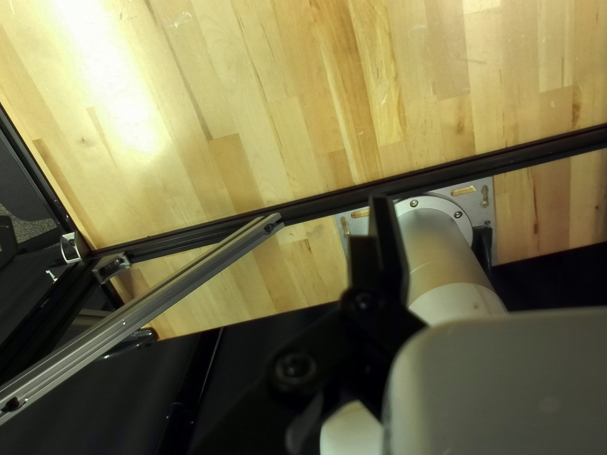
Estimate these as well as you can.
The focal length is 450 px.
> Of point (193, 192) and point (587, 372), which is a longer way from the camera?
point (193, 192)
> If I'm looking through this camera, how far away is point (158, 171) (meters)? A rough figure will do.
0.50 m
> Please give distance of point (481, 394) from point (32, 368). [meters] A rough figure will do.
0.39 m
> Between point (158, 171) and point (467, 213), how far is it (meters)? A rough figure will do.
0.35 m
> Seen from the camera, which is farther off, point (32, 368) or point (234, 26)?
point (234, 26)
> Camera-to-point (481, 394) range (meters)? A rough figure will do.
0.06 m
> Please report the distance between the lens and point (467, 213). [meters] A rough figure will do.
0.51 m
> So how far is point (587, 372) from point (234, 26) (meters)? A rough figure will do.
0.43 m
